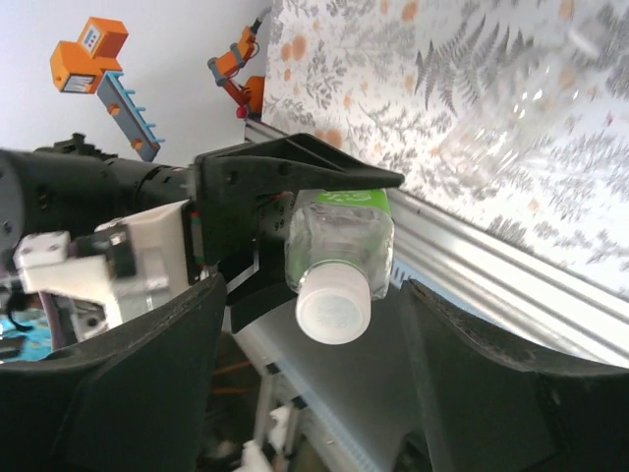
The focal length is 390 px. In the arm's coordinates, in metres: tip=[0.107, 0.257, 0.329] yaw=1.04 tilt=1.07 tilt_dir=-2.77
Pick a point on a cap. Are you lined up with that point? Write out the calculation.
Cap: at (334, 313)
Spot straight below the gripper: (339, 276)
Gap right in the image ≈ 0.000 m
Gap up in the image ≈ -0.015 m
Image right, in the arm's axes = (cos(yaw), sin(yaw)) = (cos(1.04), sin(1.04)) = (0.506, 0.862)
Image up, in the arm's axes = (-sin(yaw), cos(yaw)) = (-0.862, 0.506)
Move = gap right * image right + gap up * image up = 0.000 * (0.506, 0.862) + (-0.015) * (-0.862, 0.506) = (0.013, -0.008) m
Goal = tip + move = (0.107, 0.257) + (0.013, -0.008) = (0.120, 0.249) m
Distance to move = sqrt(0.013^2 + (-0.008)^2) = 0.015 m
Lined up (within 0.02 m)? 0.015 < 0.02, so yes
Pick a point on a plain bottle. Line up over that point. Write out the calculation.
Plain bottle: at (511, 108)
Spot straight below the gripper: (339, 276)
Gap right in the image ≈ -0.110 m (as if seen from straight overhead; perspective puts the point's pixel right of the landing spot)
Gap up in the image ≈ 0.072 m
Image right, in the arm's axes = (cos(yaw), sin(yaw)) = (cos(1.04), sin(1.04)) = (0.506, 0.862)
Image up, in the arm's axes = (-sin(yaw), cos(yaw)) = (-0.862, 0.506)
Move = gap right * image right + gap up * image up = -0.110 * (0.506, 0.862) + 0.072 * (-0.862, 0.506) = (-0.118, -0.058) m
Goal = tip + move = (0.107, 0.257) + (-0.118, -0.058) = (-0.011, 0.199) m
Distance to move = sqrt((-0.118)^2 + (-0.058)^2) = 0.131 m
Already lined up (within 0.02 m)? 0.131 >= 0.02, so no
